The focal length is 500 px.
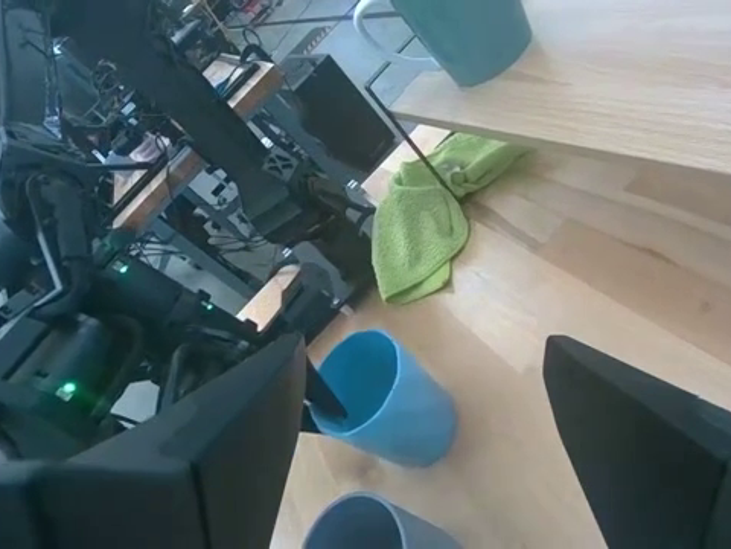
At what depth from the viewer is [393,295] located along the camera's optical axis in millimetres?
533

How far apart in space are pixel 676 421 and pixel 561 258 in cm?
40.0

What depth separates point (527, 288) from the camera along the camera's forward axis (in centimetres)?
44.3

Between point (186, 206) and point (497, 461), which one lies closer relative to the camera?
point (497, 461)

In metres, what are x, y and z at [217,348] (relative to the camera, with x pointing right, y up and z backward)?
(-0.093, -0.046, -0.316)

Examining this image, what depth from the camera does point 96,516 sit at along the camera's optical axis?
41mm

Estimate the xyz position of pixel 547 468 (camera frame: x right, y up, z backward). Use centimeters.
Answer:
(12.8, -13.7, -34.1)

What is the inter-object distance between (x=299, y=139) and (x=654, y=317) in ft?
6.202

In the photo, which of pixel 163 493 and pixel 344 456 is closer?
pixel 163 493

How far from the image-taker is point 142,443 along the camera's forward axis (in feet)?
0.203

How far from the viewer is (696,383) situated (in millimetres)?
310

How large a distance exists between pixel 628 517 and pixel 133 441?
0.242ft

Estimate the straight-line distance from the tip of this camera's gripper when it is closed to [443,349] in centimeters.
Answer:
36.7

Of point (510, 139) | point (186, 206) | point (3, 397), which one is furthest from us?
point (186, 206)

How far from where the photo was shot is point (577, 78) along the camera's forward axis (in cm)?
33.2

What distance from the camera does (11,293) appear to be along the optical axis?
0.981 ft

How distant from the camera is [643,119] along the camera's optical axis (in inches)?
10.71

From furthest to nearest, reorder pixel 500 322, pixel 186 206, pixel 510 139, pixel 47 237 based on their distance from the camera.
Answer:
pixel 186 206 > pixel 500 322 > pixel 510 139 > pixel 47 237

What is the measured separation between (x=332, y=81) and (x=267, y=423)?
236.6 centimetres

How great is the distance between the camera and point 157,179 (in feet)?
5.441

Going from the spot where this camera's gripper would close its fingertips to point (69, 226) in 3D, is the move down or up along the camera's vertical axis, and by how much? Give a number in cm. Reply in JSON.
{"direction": "up", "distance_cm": 4.5}

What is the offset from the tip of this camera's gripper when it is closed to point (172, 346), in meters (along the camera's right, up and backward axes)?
(-0.138, -0.028, -0.211)

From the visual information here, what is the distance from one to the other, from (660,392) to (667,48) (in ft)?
0.999

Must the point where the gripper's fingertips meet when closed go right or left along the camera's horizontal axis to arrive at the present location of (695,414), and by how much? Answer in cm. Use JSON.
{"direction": "right", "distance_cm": 3.1}

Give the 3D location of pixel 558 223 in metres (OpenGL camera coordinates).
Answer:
(0.186, 0.049, -0.467)

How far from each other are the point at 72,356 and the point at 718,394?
1.236 feet

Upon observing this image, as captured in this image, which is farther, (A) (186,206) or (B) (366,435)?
(A) (186,206)
